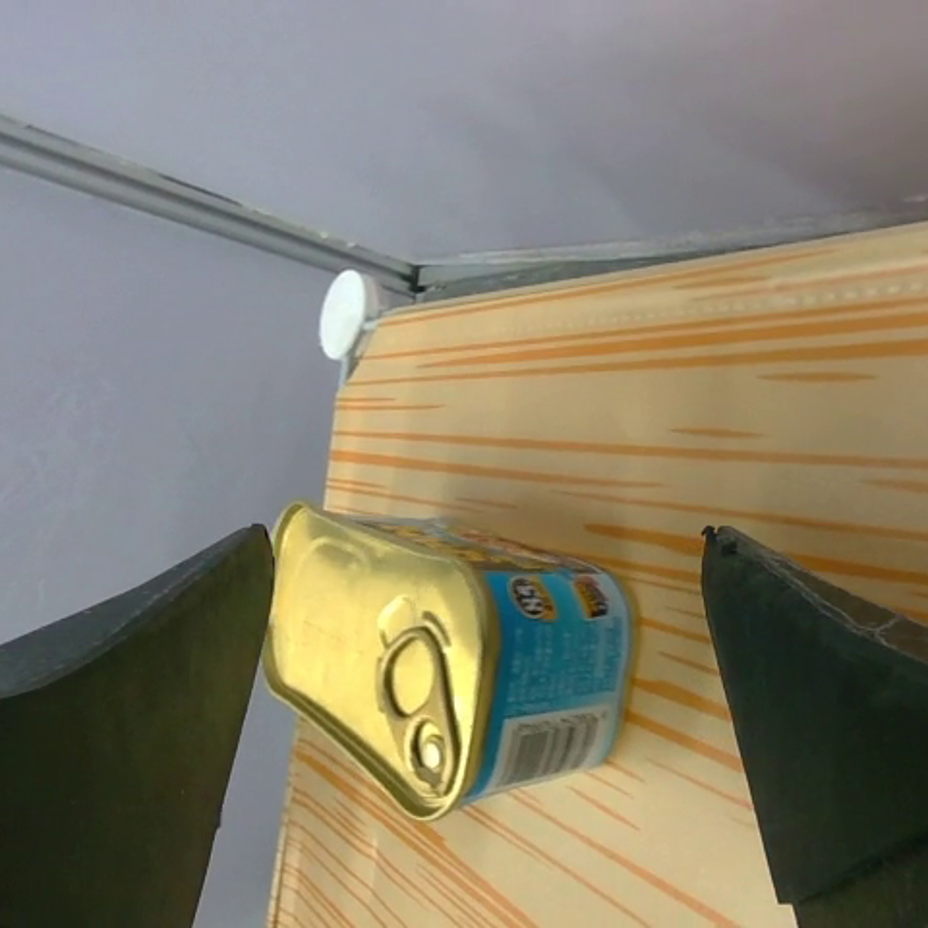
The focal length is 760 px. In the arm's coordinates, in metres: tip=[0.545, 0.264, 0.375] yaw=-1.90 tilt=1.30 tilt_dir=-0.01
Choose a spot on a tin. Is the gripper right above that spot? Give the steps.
Tin: at (457, 656)
Where the gripper would land: (612, 569)
Offset right in the picture ≈ -0.010 m
Offset up in the picture ≈ -0.019 m
Picture right, in the arm's axes = (cos(yaw), sin(yaw)) = (cos(-1.90), sin(-1.90)) = (-0.323, -0.946)
Picture up, in the arm's axes = (-sin(yaw), cos(yaw)) = (0.946, -0.323)
Move = offset right × picture right + offset up × picture up = -0.010 × (-0.323, -0.946) + (-0.019) × (0.946, -0.323) = (-0.015, 0.016) m
Target = tip + move = (0.545, 0.264) + (-0.015, 0.016) = (0.530, 0.280) m
Length of the move = √((-0.015)² + 0.016²) = 0.022 m
Lined up (within 0.02 m)? 0.022 ≥ 0.02, so no
